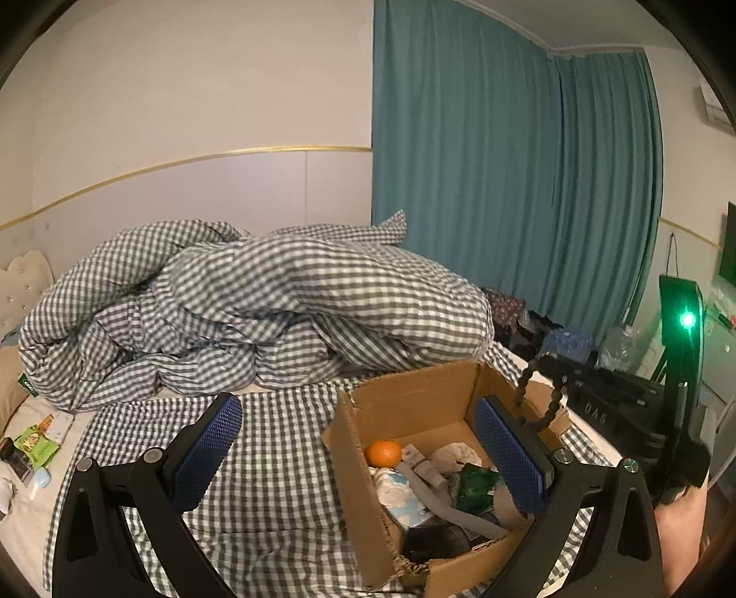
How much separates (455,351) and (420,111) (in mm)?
1446

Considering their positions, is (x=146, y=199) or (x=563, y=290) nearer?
(x=146, y=199)

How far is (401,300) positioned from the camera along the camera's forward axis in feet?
1.51

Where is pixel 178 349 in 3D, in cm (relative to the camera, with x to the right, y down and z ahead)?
(-40.5, 7.8, 55.0)

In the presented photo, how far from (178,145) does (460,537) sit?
5.353 ft

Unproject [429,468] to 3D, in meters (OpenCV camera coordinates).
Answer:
(0.112, 0.239, 0.386)

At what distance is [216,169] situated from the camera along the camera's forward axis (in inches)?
43.02

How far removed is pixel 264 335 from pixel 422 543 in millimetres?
470

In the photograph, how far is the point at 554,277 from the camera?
77.56 inches

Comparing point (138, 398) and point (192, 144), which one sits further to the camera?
point (192, 144)

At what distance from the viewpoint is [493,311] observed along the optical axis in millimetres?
1932

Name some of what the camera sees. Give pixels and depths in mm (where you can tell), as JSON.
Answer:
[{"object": "green snack packet", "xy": [36, 444]}, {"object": "open cardboard box", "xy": [414, 395], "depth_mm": 444}, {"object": "tissue pack", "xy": [400, 496], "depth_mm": 337}, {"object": "bunched checked duvet", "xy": [275, 299], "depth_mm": 513}]

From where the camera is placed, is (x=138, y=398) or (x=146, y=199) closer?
(x=138, y=398)

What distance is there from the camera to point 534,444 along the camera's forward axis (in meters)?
0.07

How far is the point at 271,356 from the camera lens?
59.5cm

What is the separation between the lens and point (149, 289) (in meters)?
0.56

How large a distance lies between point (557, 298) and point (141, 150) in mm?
3017

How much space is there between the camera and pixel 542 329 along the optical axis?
1.95m
